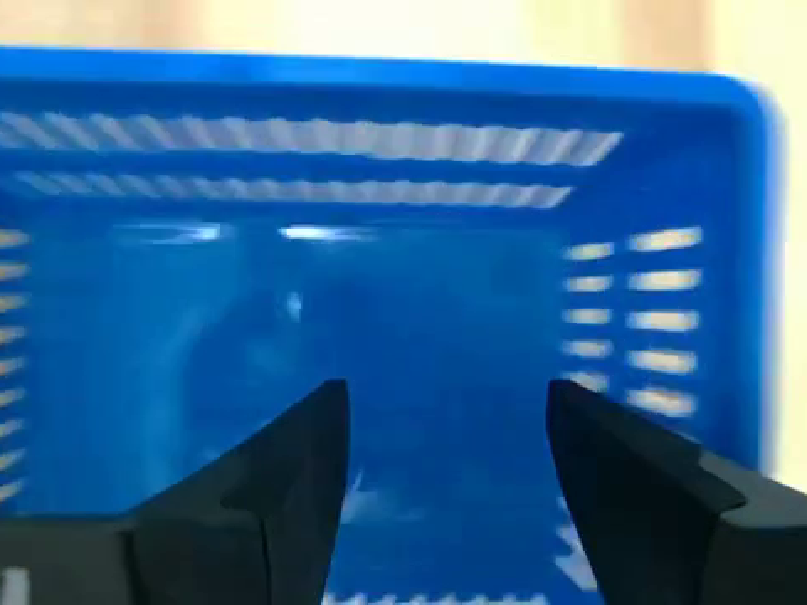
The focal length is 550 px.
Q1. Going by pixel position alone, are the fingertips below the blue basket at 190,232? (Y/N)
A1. Y

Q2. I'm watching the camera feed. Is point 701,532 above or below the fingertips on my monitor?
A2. below

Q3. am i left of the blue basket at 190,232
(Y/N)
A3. N

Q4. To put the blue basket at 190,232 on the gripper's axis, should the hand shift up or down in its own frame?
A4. up

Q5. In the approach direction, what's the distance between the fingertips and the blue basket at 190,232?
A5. 0.030 m

